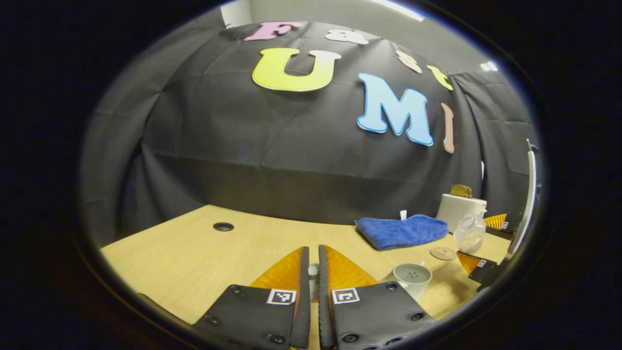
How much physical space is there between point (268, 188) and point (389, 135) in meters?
0.487

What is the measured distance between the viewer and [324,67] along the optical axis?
1.521 feet

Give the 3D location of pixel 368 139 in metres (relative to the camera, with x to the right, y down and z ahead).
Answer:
(0.201, -0.160, 0.507)

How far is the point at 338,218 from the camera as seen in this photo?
20.52 inches

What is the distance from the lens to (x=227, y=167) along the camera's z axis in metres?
0.460

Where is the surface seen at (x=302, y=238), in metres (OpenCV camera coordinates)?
(-0.024, 0.175, 0.373)

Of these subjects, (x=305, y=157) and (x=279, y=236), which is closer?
(x=279, y=236)

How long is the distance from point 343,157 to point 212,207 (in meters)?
0.508

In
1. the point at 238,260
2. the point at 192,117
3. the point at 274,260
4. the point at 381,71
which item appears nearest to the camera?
the point at 238,260

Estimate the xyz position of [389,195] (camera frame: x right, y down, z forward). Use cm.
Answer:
(29.5, 7.1, 52.6)

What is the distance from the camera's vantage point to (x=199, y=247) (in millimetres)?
218

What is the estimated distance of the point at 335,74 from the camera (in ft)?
1.610

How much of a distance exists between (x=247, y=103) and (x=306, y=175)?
0.351 metres

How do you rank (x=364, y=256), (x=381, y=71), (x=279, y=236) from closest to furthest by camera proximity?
1. (x=364, y=256)
2. (x=279, y=236)
3. (x=381, y=71)

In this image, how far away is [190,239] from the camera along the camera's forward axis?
9.10 inches

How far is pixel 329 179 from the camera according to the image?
502mm

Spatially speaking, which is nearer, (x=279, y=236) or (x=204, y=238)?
(x=204, y=238)

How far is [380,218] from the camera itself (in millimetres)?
533

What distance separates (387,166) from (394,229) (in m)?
0.253

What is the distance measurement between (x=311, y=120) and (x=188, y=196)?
1.844 ft

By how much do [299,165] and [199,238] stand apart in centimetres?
37.2

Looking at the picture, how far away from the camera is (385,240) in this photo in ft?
1.087
